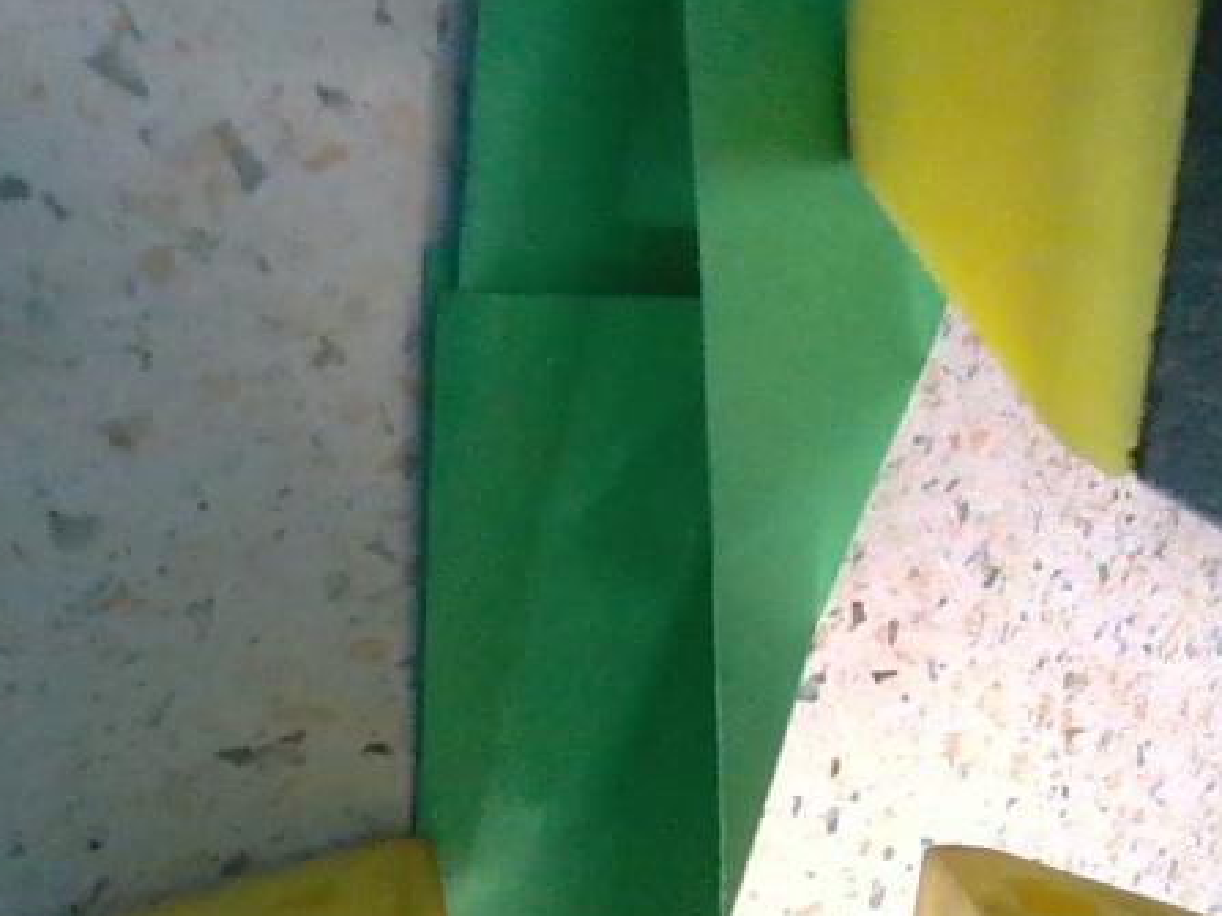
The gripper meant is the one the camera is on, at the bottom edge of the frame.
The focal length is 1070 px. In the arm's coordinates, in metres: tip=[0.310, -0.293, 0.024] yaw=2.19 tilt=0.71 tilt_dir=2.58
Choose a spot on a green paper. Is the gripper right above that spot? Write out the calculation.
Green paper: at (684, 334)
Going straight down, the gripper lands at: (610, 856)
Gap right in the image ≈ 0.007 m
Gap up in the image ≈ 0.048 m
Image right, in the arm's axes = (cos(yaw), sin(yaw)) = (cos(2.19), sin(2.19)) = (-0.580, 0.814)
Image up, in the arm's axes = (-sin(yaw), cos(yaw)) = (-0.814, -0.580)
Move = gap right * image right + gap up * image up = 0.007 * (-0.580, 0.814) + 0.048 * (-0.814, -0.580) = (-0.043, -0.022) m
Goal = tip + move = (0.310, -0.293) + (-0.043, -0.022) = (0.267, -0.315) m
Length of the move = sqrt((-0.043)^2 + (-0.022)^2) = 0.048 m
Lined up (within 0.02 m)? 0.048 >= 0.02, so no
